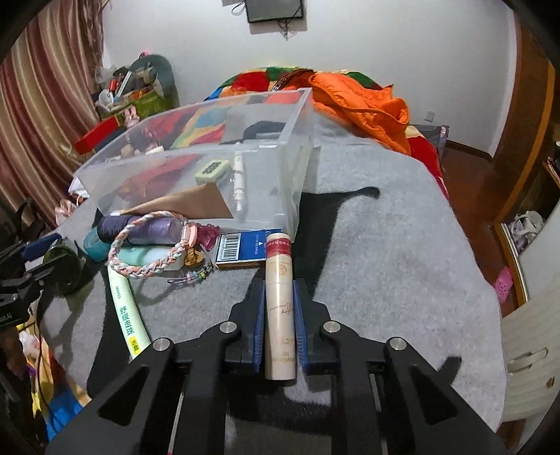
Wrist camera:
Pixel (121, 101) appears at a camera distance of 47 inches.
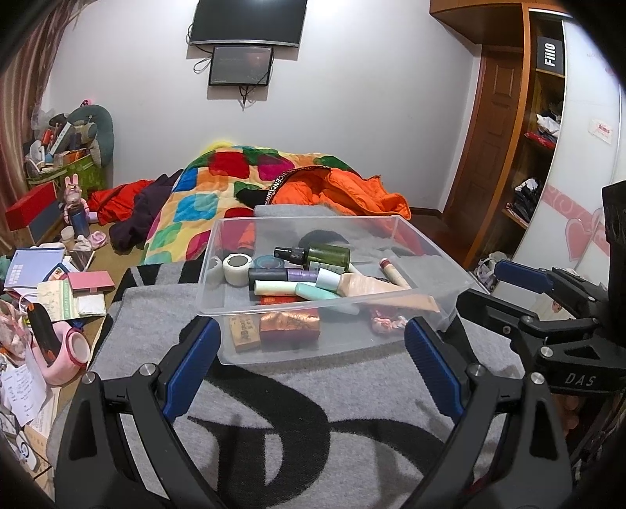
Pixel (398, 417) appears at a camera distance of 6 inches.
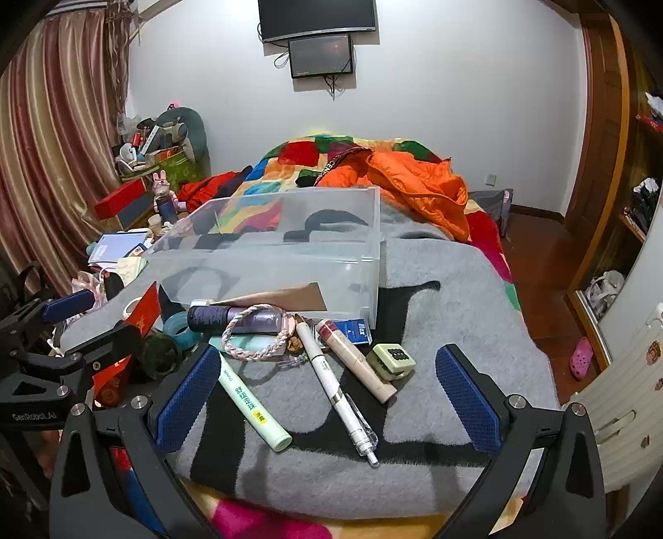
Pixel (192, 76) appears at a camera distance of 51 inches.
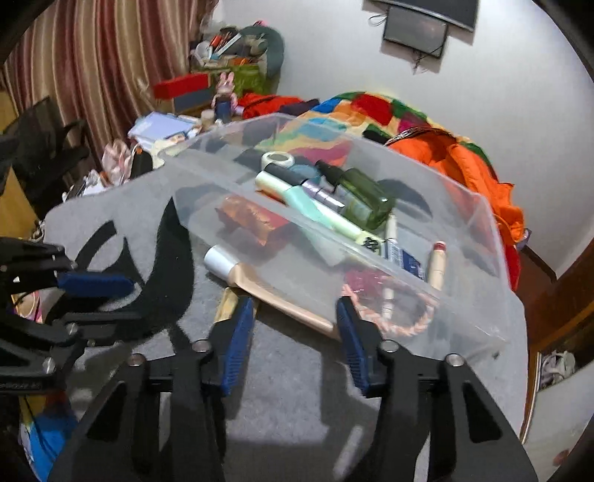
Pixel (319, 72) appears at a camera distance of 54 inches.
